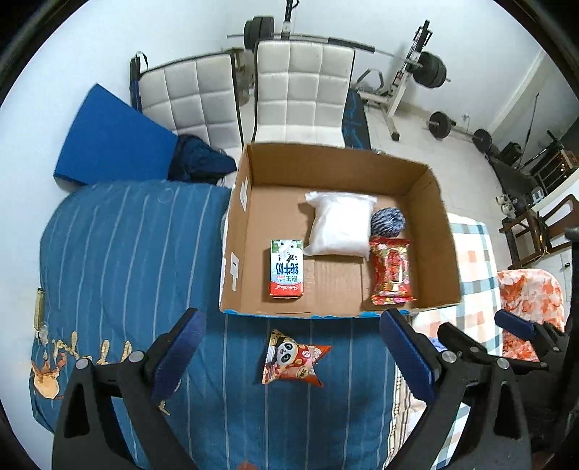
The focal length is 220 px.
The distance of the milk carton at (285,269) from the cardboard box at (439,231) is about 265 millimeters.
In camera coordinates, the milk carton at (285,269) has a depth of 323 millimeters.
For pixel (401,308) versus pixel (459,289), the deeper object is pixel (401,308).
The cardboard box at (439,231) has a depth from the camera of 315 millimeters.
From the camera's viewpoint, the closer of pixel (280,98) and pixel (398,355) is pixel (398,355).
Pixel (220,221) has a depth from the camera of 383 millimeters.
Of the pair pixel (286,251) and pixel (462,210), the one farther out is pixel (462,210).
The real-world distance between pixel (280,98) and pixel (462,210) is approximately 1553 millimeters.
